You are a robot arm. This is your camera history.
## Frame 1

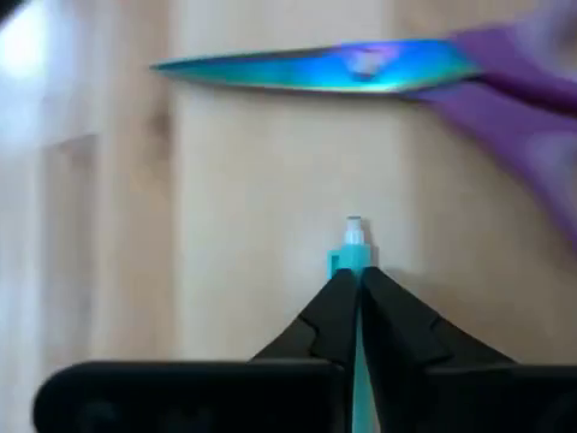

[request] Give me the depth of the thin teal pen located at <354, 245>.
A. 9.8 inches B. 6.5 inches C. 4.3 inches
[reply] C
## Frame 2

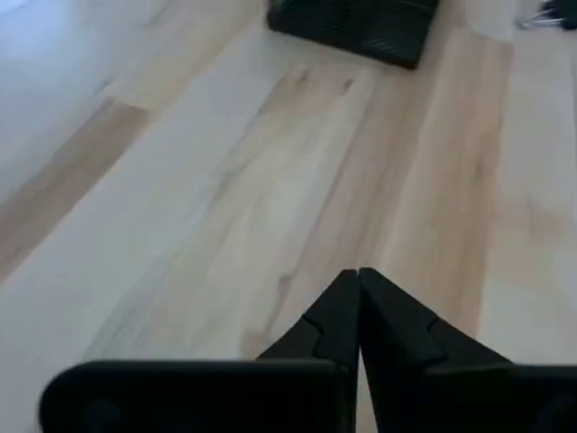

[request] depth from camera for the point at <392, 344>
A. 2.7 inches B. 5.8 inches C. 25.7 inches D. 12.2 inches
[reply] A
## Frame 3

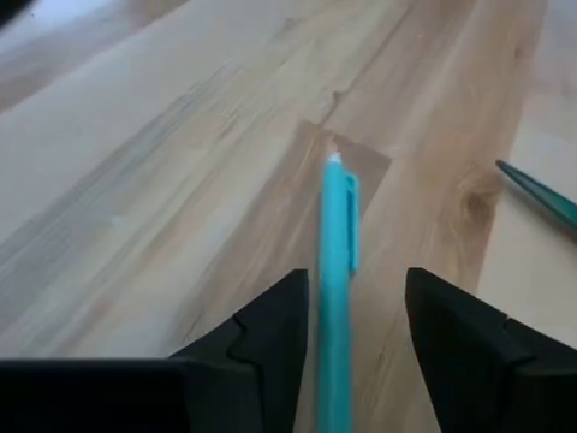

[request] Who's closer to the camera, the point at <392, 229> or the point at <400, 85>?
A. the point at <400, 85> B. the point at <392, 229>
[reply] B
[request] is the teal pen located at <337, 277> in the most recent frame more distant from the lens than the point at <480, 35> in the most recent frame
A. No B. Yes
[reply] A
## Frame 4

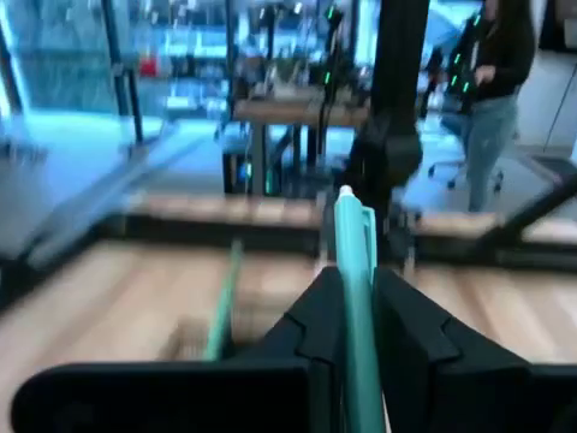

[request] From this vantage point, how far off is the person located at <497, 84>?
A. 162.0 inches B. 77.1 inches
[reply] B
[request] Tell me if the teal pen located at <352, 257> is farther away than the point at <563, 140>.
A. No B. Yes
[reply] A
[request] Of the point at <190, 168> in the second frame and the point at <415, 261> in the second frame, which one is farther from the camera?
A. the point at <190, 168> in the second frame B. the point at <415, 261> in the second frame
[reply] A
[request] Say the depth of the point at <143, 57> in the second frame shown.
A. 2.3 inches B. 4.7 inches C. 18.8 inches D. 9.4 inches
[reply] D
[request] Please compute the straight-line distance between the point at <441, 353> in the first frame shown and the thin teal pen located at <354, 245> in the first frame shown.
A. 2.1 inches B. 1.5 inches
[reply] A
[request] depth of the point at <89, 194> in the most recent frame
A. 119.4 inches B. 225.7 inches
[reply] A
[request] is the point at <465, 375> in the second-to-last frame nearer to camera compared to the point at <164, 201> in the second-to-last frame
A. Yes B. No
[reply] A
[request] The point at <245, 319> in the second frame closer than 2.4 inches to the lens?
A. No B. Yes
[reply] A
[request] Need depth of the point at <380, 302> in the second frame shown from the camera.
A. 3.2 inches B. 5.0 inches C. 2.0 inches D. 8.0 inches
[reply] A
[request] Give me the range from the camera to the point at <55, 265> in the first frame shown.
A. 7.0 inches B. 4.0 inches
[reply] A
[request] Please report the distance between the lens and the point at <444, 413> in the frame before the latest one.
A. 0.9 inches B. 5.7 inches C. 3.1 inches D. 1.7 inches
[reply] C
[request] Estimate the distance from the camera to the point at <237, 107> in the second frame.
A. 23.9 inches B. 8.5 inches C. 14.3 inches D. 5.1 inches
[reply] B
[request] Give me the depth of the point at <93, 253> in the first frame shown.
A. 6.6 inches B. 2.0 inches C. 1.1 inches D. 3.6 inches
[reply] A
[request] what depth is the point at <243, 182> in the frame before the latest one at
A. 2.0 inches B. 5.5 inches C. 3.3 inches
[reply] B
